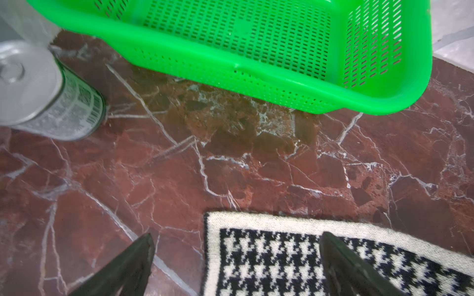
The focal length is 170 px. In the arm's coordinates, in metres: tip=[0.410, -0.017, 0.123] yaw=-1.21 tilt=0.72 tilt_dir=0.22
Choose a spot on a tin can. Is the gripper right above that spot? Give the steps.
Tin can: pixel (51, 105)
Spot straight below the gripper: (224, 214)
Gap right in the image: about -0.161 m
Gap up in the image: about 0.096 m
Image right, in the arm's axes = (cos(yaw), sin(yaw)) = (cos(-1.21), sin(-1.21)) = (0.353, -0.936)
Image up, in the arm's axes = (-sin(yaw), cos(yaw)) = (0.936, 0.353)
Move = gap right * image right + gap up * image up = -0.161 * (0.353, -0.936) + 0.096 * (0.936, 0.353) = (0.033, 0.185) m
New position = tip + move = (0.410, -0.017) + (0.033, 0.185) = (0.443, 0.168) m
Distance to move = sqrt(0.033^2 + 0.185^2) = 0.188 m
Lined up (within 0.02 m)? 0.188 >= 0.02, so no
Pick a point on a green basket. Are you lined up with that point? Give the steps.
Green basket: pixel (310, 56)
Spot straight below the gripper: (224, 214)
Gap right in the image: about 0.126 m
Gap up in the image: about 0.213 m
Image right, in the arm's axes = (cos(yaw), sin(yaw)) = (cos(-1.21), sin(-1.21)) = (0.353, -0.936)
Image up, in the arm's axes = (-sin(yaw), cos(yaw)) = (0.936, 0.353)
Move = gap right * image right + gap up * image up = 0.126 * (0.353, -0.936) + 0.213 * (0.936, 0.353) = (0.244, -0.043) m
New position = tip + move = (0.410, -0.017) + (0.244, -0.043) = (0.654, -0.060) m
Distance to move = sqrt(0.244^2 + (-0.043)^2) = 0.248 m
Lined up (within 0.02 m)? 0.248 >= 0.02, so no
